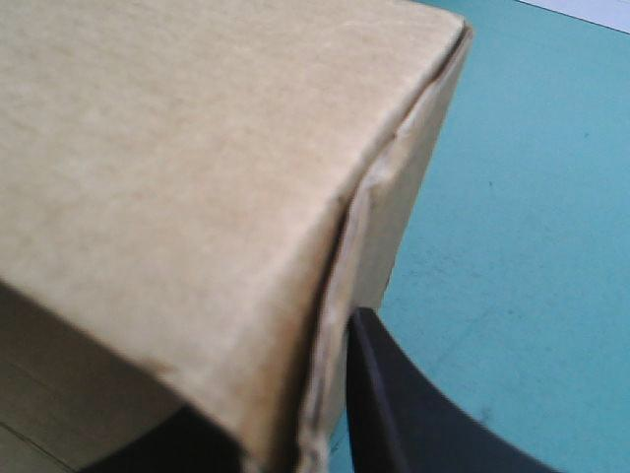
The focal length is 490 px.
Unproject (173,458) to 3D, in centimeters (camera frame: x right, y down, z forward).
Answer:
(-1.7, 3.0, 6.1)

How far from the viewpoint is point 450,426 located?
0.07 metres

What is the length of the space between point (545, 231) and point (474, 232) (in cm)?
4.2

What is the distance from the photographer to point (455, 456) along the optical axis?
0.207 feet

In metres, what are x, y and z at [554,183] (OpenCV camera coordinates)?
(0.153, -0.019, 0.312)

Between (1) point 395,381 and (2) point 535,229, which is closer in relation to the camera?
(1) point 395,381

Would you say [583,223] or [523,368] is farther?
[583,223]

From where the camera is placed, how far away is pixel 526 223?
0.967 ft

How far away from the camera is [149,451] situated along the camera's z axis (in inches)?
2.46

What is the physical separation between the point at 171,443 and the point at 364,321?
53 mm

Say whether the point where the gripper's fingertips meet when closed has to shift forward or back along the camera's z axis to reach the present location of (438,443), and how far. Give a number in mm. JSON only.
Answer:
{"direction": "back", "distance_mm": 56}

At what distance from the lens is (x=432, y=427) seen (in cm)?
7.1

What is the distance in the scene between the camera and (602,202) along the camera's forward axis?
0.30 metres

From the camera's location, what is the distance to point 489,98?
1.164ft

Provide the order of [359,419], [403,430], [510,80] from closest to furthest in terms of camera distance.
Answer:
1. [403,430]
2. [359,419]
3. [510,80]

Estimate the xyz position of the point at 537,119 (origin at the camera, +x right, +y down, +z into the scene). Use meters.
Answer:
(0.157, -0.066, 0.344)

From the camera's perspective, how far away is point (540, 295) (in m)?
0.27

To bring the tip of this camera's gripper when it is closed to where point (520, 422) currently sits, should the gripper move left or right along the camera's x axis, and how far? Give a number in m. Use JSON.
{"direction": "right", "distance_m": 0.096}

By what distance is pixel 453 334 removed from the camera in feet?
0.83

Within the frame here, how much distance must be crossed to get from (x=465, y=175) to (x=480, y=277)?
0.07 m

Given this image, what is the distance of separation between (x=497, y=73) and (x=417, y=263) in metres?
0.18

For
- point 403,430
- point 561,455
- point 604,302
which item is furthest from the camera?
point 604,302

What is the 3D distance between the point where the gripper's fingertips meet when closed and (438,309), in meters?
0.15

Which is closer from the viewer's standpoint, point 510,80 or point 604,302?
point 604,302

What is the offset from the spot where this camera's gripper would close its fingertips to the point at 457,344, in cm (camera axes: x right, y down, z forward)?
(7.2, 3.5, 12.9)

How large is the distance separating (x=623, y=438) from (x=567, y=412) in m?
0.03

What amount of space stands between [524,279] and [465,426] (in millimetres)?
223
